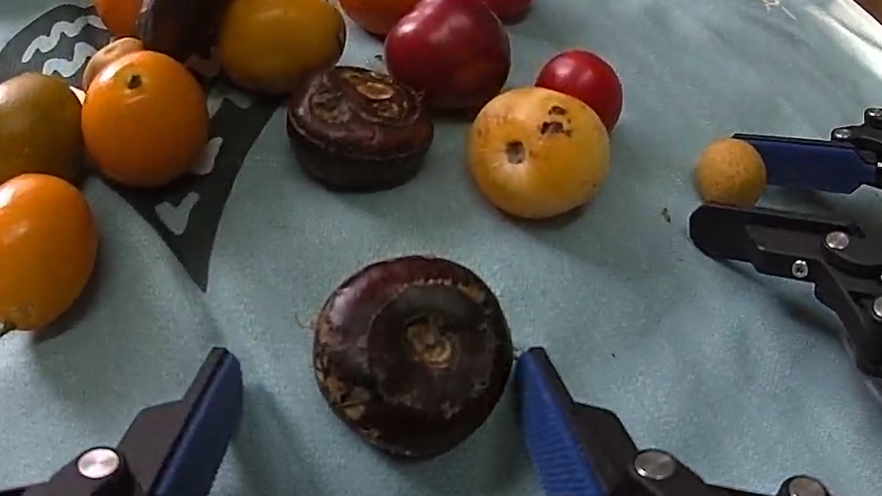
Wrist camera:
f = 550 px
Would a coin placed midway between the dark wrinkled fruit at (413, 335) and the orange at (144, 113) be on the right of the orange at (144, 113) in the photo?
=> yes
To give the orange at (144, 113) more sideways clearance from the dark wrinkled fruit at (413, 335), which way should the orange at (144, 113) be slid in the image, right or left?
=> left
